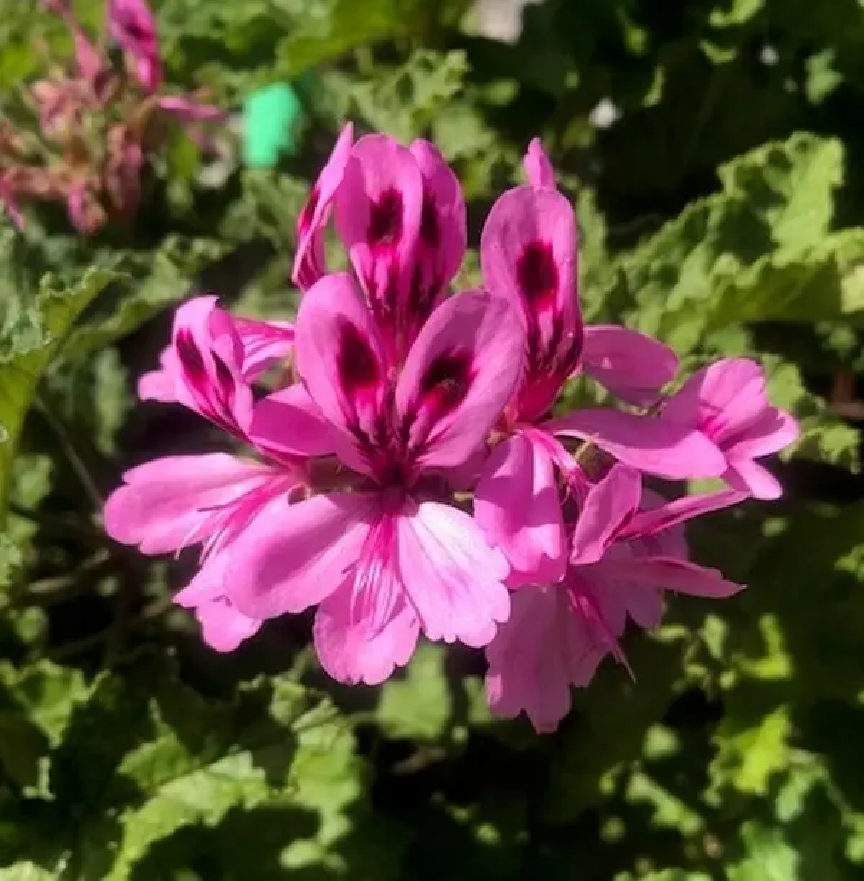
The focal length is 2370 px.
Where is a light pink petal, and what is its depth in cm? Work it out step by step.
Pixel: (342, 360)
Edge pixels: (326, 275), (363, 470)
Apparent span = sqrt((363 - 326)^2 + (470 - 275)^2) = 198 px
True span ≈ 2.1 cm
Distance = focal length * true span / apparent span = 2370 * 2.1 / 198 = 25.1 cm
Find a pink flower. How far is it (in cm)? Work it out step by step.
Pixel: (549, 366)
Edge pixels: (536, 141), (562, 573)
Apparent span = sqrt((562 - 536)^2 + (573 - 141)^2) = 433 px
True span ≈ 4.8 cm
Distance = focal length * true span / apparent span = 2370 * 4.8 / 433 = 26.3 cm
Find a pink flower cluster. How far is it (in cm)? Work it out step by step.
Pixel: (439, 444)
Edge pixels: (140, 392), (779, 490)
Apparent span = sqrt((779 - 140)^2 + (490 - 392)^2) = 646 px
True span ≈ 7.2 cm
Distance = focal length * true span / apparent span = 2370 * 7.2 / 646 = 26.4 cm
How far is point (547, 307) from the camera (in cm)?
26.7
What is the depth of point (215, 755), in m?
0.334
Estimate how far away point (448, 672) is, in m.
0.379
